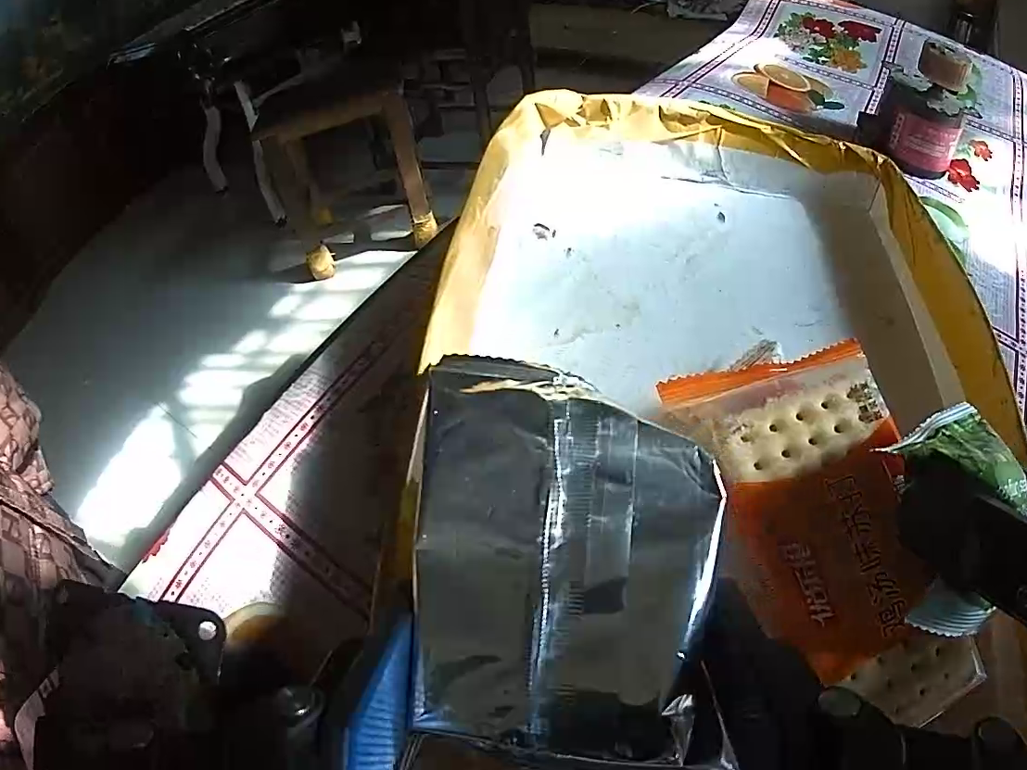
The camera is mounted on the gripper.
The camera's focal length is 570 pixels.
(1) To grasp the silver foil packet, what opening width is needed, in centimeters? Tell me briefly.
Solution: My estimate is 5.7 centimeters.
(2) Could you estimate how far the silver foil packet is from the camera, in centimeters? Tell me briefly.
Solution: 10.5 centimeters, roughly.
